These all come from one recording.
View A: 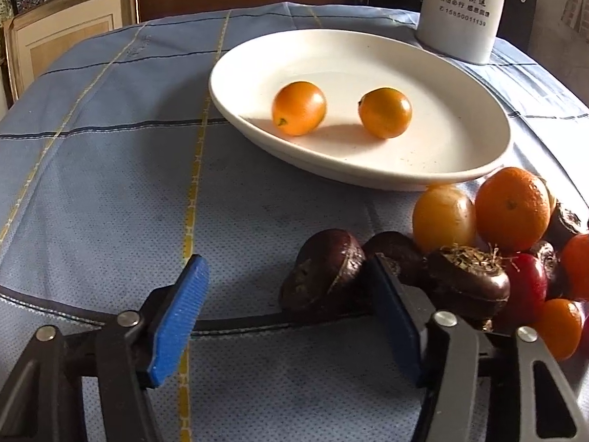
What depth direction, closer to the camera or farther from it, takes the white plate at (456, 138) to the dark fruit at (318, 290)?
Closer
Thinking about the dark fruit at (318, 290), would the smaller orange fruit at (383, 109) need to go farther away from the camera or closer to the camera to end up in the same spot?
Closer
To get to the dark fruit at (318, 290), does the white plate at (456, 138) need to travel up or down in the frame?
Down
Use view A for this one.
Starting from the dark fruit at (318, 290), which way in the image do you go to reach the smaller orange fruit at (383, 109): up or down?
Up
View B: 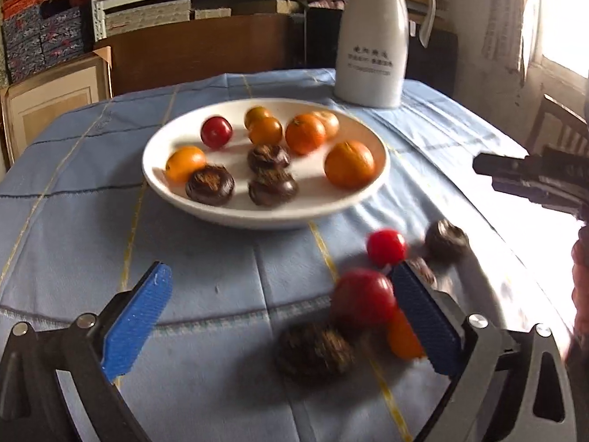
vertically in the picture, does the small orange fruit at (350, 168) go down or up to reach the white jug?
Up
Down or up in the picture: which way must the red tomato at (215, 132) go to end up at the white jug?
Up
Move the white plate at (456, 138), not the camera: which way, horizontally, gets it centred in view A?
Left
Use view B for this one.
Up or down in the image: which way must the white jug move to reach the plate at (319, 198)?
Down
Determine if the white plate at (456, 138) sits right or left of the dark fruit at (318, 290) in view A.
Right
